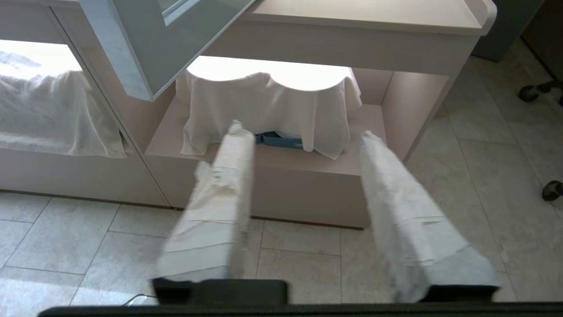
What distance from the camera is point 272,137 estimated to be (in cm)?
96.1

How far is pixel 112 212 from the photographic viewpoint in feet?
4.194

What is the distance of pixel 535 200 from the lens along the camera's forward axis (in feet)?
4.509

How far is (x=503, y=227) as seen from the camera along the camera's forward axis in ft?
4.226

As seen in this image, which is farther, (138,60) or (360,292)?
(360,292)

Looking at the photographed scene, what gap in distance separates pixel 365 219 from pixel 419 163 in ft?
1.803

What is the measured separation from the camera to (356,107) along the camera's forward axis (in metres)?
0.918

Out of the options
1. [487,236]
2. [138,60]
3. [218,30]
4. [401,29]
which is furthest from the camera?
[487,236]

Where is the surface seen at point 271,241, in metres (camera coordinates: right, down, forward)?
(-0.052, 0.349, 1.215)

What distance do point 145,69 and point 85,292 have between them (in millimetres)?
1151

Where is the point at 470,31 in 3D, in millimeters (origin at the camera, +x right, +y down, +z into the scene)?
(342, -234, 522)

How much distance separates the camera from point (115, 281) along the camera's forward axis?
111.3 centimetres

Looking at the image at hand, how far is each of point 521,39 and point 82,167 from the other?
2952 mm

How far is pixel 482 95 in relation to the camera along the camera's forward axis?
1789 mm

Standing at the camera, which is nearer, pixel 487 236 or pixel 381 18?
pixel 381 18

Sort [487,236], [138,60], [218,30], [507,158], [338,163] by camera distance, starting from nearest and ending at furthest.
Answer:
1. [138,60]
2. [218,30]
3. [338,163]
4. [487,236]
5. [507,158]

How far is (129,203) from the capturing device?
4.278ft

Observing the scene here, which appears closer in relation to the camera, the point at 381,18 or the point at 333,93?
the point at 381,18

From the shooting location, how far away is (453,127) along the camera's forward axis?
1637mm

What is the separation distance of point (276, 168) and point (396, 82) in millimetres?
498

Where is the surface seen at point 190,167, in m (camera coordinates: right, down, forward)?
(-0.323, 0.028, 0.994)

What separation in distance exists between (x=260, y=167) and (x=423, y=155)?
3.277 ft

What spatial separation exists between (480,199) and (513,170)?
11.46 inches
